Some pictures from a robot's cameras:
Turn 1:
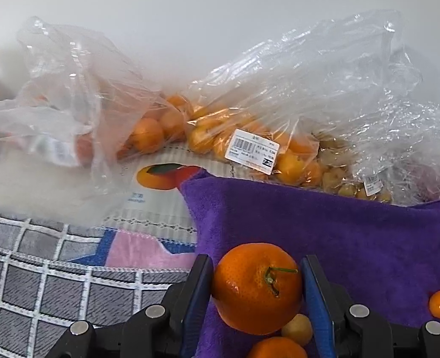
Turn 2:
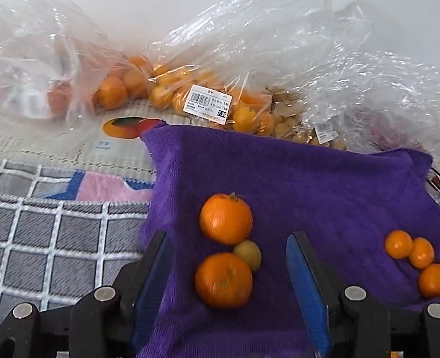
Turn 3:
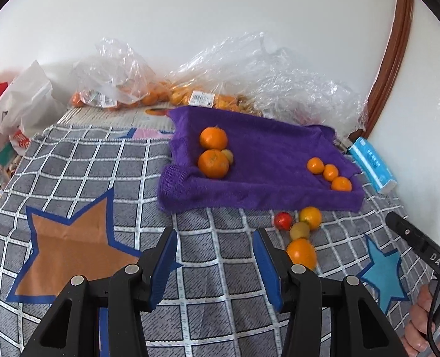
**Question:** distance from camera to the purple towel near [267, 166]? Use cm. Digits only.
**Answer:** 31.6

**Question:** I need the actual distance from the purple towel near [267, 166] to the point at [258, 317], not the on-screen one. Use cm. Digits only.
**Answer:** 23.3

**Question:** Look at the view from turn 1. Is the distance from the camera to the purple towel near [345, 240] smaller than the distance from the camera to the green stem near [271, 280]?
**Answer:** Nope.

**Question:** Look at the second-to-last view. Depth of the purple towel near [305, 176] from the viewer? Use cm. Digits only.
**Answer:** 32.6

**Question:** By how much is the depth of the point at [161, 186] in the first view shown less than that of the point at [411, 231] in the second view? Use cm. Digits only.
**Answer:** 4.0

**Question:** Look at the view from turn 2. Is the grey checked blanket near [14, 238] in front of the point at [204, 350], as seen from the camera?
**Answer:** Nope.

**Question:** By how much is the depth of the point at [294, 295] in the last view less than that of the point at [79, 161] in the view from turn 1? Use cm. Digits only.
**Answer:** 17.0

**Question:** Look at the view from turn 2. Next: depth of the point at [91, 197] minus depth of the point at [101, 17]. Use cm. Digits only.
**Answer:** -9.8

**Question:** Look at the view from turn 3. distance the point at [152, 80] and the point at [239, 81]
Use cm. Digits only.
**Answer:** 21.0

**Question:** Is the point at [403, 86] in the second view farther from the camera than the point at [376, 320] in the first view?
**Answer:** Yep.

